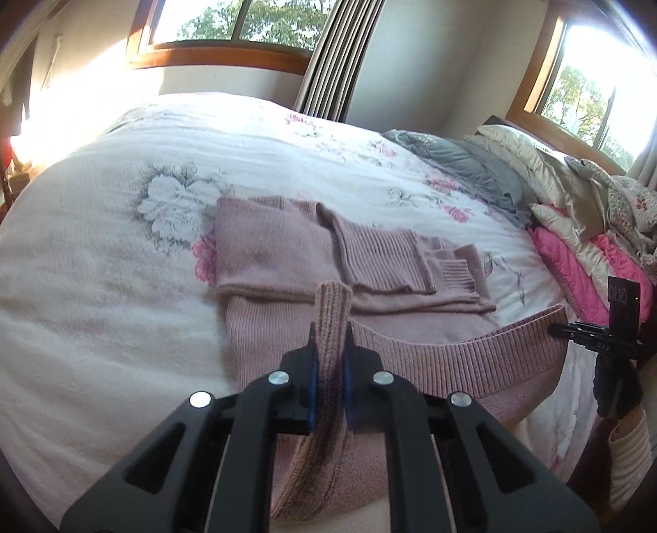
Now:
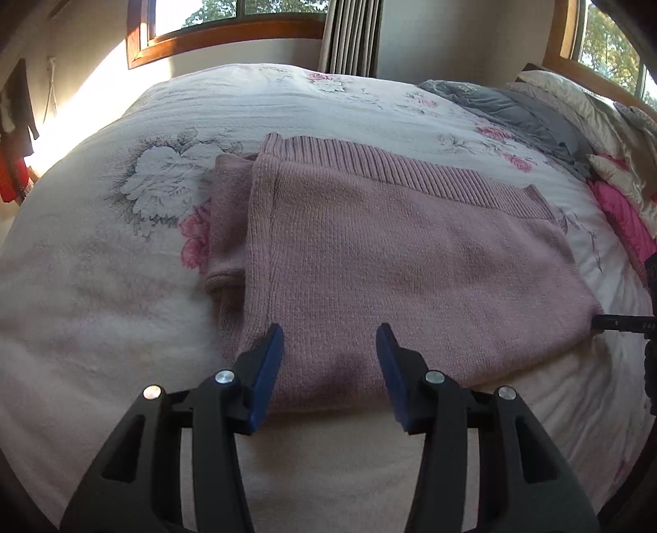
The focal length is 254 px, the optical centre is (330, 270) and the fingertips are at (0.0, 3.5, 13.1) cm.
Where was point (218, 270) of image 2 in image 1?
[227, 283]
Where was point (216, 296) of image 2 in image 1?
[222, 301]
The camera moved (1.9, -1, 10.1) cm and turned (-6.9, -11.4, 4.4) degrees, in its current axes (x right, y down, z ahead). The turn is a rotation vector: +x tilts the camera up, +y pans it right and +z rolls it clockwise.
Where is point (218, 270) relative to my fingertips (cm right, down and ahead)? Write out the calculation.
Match in image 1: (227, 283)
Lens distortion: small
Corrected for the turn = (227, 283) rotated by (6.9, 11.4, -4.4) degrees = (282, 258)
Shift in x = 282 − 218 = 64 px
Pixels from centre = 282 − 330 = -48 px
Depth = (focal length × move right − pixels from centre × move ahead) ÷ shift = (254 × 1.9 − (-48) × 10.1) ÷ 64 = (482.6 − (-484.8)) ÷ 64 = 967.4 ÷ 64 = 15.1 cm
Right of the camera ≈ -7.2 cm
Down from the camera ≈ 0.0 cm
From the fingertips = (right, down, depth) − fingertips = (-7.2, 0.0, 15.1) − (0.0, 3.5, 13.1) = (-7.2, -3.5, 2.0) cm
Between the fingers? no
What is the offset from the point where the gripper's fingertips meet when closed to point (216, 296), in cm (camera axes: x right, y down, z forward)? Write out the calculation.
Match in image 1: (222, 301)
Lens distortion: small
Corrected for the turn = (222, 301) rotated by (6.9, 11.4, -4.4) degrees = (280, 275)
Shift in x = 280 − 216 = 64 px
Pixels from centre = 280 − 330 = -50 px
Depth = (focal length × move right − pixels from centre × move ahead) ÷ shift = (254 × 1.9 − (-50) × 10.1) ÷ 64 = (482.6 − (-505)) ÷ 64 = 987.6 ÷ 64 = 15.4 cm
Right of the camera ≈ -7.5 cm
Down from the camera ≈ 1.7 cm
From the fingertips = (right, down, depth) − fingertips = (-7.5, 1.7, 15.4) − (0.0, 3.5, 13.1) = (-7.5, -1.8, 2.3) cm
Between the fingers? no
